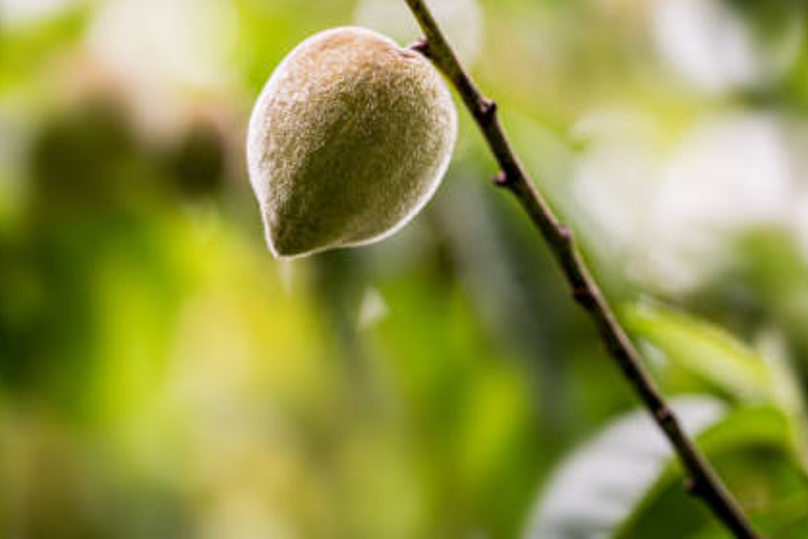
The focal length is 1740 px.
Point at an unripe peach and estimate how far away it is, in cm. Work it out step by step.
Pixel: (346, 141)
Endpoints: (279, 255), (403, 49)
Size in pixels = √((403 - 279)² + (255 - 49)²) = 240 px
True size ≈ 3.7 cm
Depth = focal length · true size / size in pixels = 1740 · 3.7 / 240 = 26.8 cm
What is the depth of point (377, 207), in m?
0.264
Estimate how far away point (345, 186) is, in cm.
26.4
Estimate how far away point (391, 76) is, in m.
0.264
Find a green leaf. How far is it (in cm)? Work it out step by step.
Pixel: (704, 350)
Endpoints: (629, 308), (774, 391)
Size in pixels = √((774 - 629)² + (391 - 308)²) = 167 px
True size ≈ 3.1 cm
Depth = focal length · true size / size in pixels = 1740 · 3.1 / 167 = 32.3 cm
